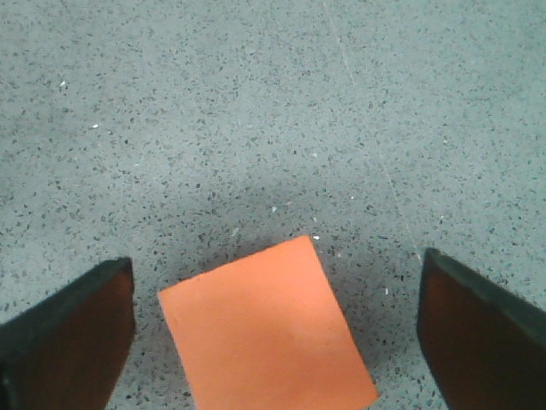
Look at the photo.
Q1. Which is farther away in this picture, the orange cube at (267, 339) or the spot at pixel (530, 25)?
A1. the spot at pixel (530, 25)

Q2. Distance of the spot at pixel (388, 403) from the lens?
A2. approx. 21.1 centimeters

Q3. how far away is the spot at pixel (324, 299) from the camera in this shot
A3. approx. 16.2 centimeters

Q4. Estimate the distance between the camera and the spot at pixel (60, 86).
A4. approx. 24.4 centimeters

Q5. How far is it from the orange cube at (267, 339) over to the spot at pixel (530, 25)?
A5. approx. 31.2 centimeters

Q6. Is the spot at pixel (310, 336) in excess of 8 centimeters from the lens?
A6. yes

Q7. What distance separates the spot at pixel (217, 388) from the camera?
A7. approx. 14.6 centimeters

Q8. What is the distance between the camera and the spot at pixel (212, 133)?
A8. approx. 24.8 centimeters

